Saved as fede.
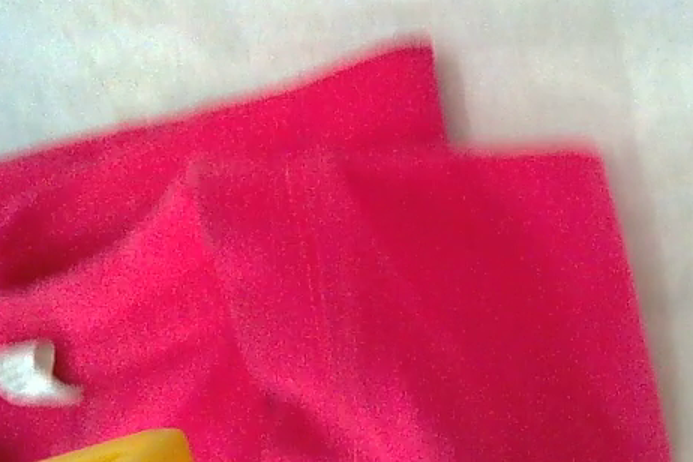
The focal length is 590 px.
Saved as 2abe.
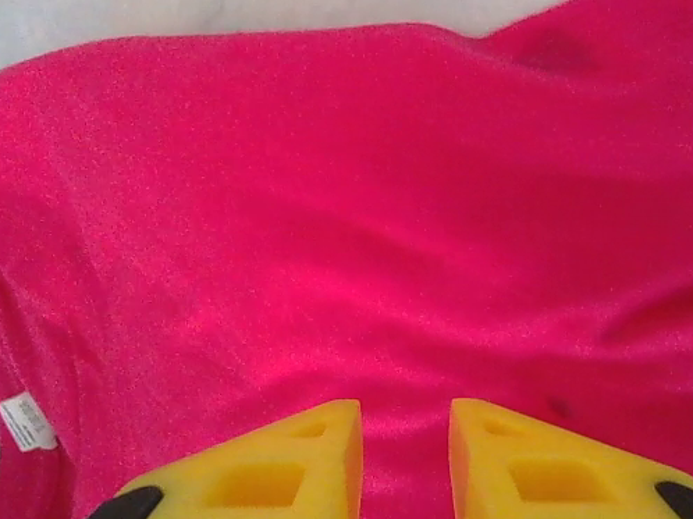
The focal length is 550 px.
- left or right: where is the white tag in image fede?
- left
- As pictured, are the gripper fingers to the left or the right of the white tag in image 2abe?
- right
